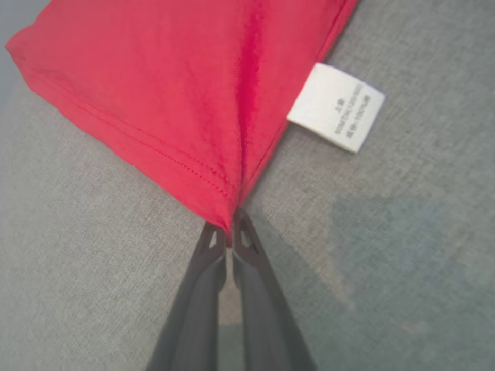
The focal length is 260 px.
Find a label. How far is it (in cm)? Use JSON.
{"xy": [335, 107], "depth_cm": 9.8}
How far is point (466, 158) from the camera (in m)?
0.096
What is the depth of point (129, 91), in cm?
14.2
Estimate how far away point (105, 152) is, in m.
0.162
